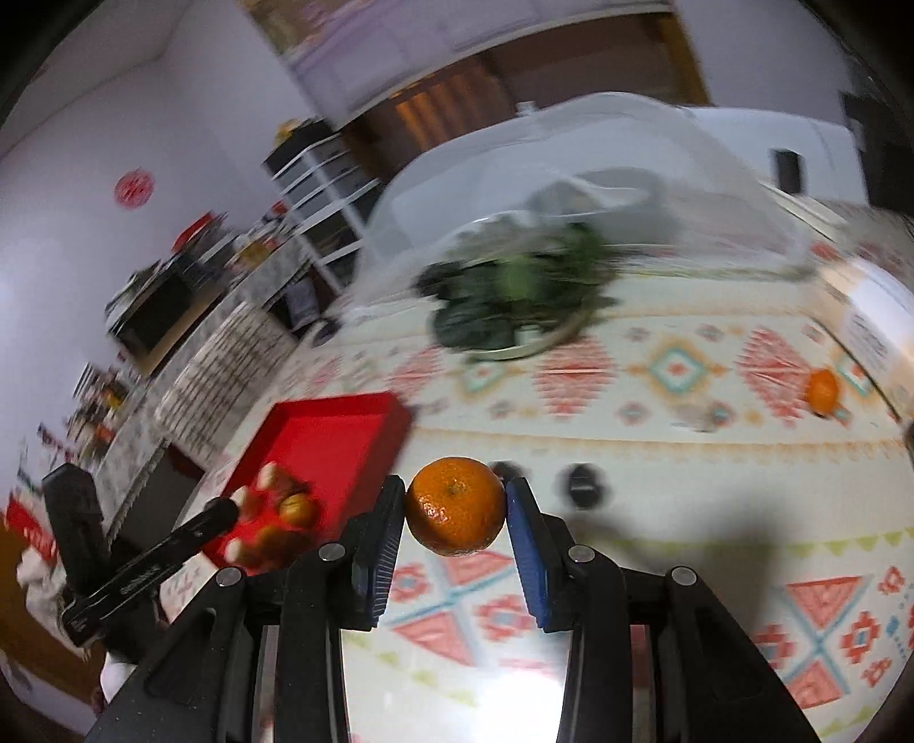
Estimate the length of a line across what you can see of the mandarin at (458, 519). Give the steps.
Real size ≈ 3.5 cm
Edges: (449, 456), (463, 554)
Size in pixels = √((463 − 449)² + (554 − 456)²) = 99 px
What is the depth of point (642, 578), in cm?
7.0
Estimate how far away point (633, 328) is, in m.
0.292
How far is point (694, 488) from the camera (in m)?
0.178
